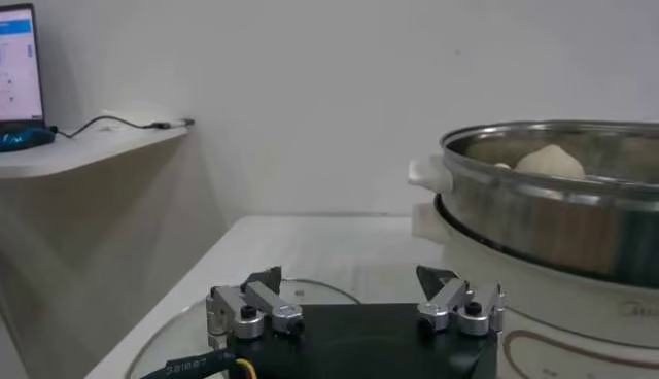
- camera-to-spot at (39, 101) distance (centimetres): 72.1
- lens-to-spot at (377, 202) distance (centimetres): 72.6
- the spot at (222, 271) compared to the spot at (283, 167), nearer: spot at (222, 271)
